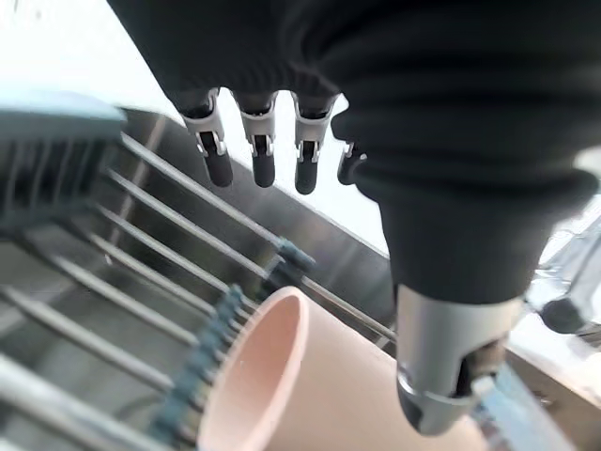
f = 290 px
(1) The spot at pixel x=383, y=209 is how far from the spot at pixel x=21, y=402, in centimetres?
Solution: 11.5 centimetres
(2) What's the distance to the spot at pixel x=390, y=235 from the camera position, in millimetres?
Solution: It's about 63 millimetres away.
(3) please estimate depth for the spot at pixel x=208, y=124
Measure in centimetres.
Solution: Estimated at 16.0 centimetres.
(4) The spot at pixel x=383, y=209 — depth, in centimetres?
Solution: 6.1 centimetres.
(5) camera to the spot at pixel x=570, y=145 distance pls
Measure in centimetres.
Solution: 4.2 centimetres.
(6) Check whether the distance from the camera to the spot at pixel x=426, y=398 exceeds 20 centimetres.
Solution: No
